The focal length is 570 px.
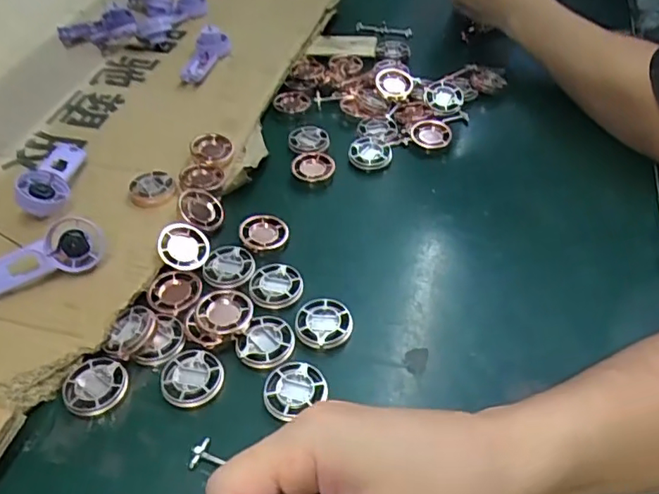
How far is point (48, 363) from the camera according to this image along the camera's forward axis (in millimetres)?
371

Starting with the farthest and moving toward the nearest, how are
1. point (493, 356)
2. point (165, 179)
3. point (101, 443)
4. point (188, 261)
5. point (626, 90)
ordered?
point (626, 90)
point (165, 179)
point (188, 261)
point (493, 356)
point (101, 443)

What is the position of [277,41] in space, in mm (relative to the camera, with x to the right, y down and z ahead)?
(-74, -291, 800)

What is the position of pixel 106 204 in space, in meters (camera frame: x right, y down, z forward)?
(-0.191, -0.036, 0.484)

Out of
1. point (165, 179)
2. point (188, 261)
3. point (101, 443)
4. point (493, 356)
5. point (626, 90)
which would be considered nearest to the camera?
point (101, 443)

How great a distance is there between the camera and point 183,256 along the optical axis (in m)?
0.436

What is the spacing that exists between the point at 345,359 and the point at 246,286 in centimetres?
9.9

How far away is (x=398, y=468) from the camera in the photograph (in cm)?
20.4

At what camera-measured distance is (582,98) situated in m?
0.576

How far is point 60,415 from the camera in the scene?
35.7 cm

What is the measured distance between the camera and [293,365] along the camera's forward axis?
37.0 cm

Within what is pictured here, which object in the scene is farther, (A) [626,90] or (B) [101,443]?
(A) [626,90]

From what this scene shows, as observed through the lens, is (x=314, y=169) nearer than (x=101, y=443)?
No

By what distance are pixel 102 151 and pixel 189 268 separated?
0.184 m

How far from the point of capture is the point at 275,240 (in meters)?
0.455

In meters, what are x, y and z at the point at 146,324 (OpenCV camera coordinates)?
(-0.125, 0.053, 0.388)

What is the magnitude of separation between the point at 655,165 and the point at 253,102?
0.389 metres

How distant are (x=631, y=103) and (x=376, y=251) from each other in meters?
0.305

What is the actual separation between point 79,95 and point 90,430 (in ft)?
1.266

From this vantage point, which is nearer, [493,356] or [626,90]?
[493,356]

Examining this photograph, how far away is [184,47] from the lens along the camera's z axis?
654 mm

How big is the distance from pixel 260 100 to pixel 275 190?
12.8 cm

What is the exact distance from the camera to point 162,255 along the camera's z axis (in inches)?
16.95
